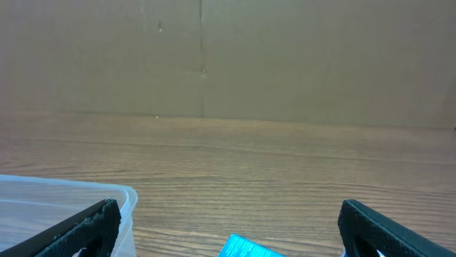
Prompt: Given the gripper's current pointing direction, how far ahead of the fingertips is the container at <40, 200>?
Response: 12.5 centimeters

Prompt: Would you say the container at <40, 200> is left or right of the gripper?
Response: left

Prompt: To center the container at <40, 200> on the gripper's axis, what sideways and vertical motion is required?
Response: 20.8 centimeters left, 10.9 centimeters down

